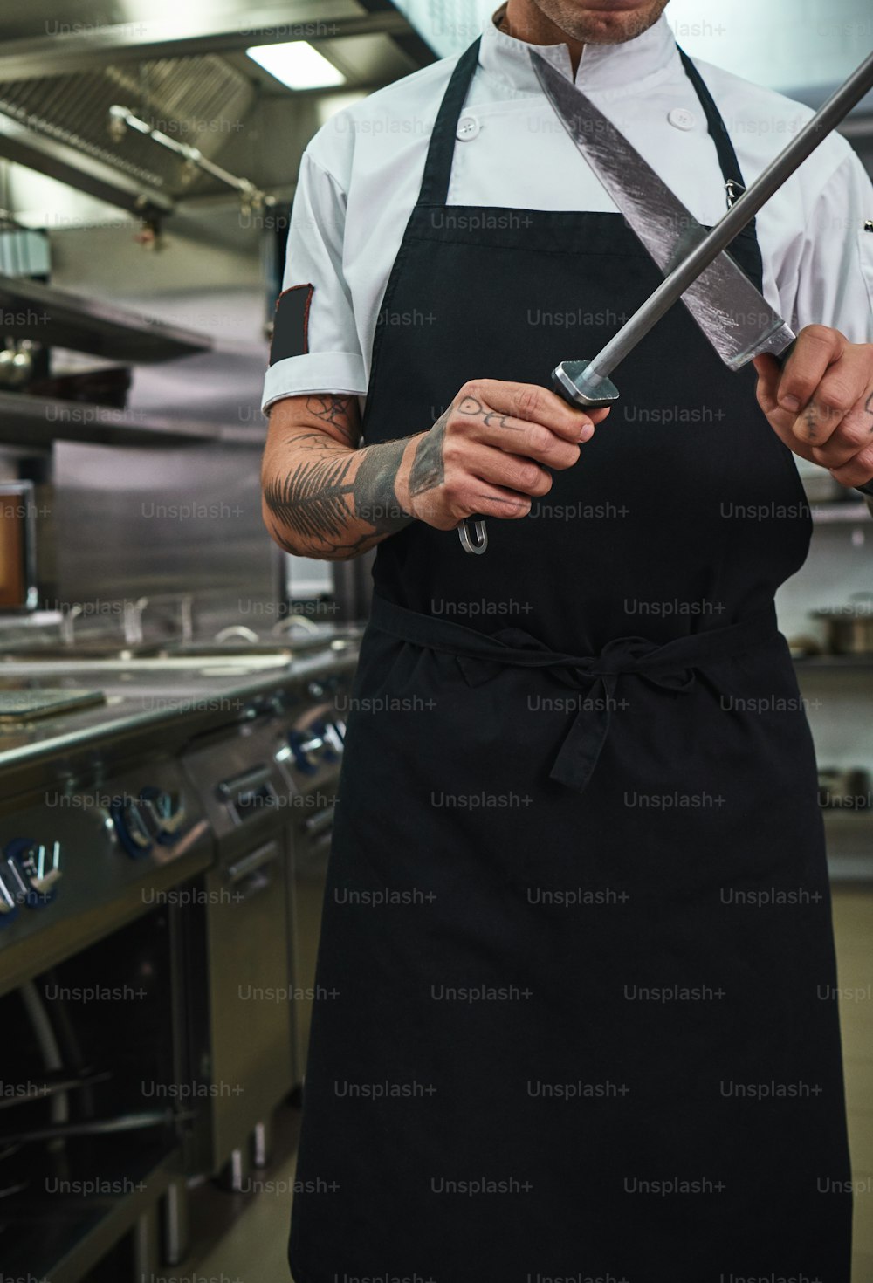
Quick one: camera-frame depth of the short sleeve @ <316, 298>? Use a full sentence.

From the lens, the short sleeve @ <316, 298> is about 1.59 metres away.

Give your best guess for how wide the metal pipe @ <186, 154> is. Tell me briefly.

The breadth of the metal pipe @ <186, 154> is about 0.03 metres.

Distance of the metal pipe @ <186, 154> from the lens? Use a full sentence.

The camera sees the metal pipe @ <186, 154> at a depth of 3.62 metres.

